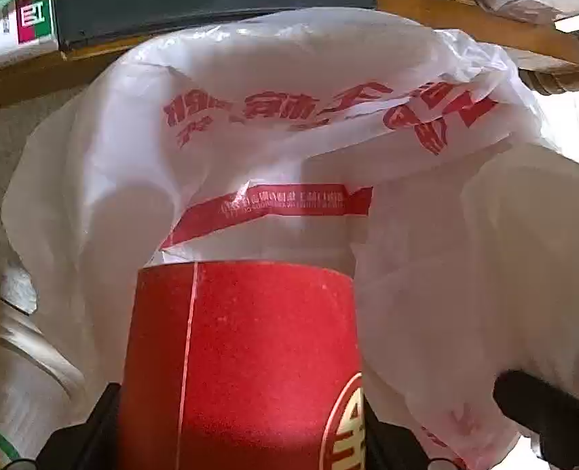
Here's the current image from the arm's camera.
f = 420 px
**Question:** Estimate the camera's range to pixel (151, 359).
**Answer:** 7.6 cm.

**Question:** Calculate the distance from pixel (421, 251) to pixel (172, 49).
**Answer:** 20.9 cm.

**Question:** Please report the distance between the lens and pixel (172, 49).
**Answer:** 12.6 cm.

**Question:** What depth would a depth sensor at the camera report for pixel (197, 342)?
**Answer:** 7.3 cm.

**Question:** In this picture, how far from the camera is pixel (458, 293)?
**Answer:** 24.2 cm.

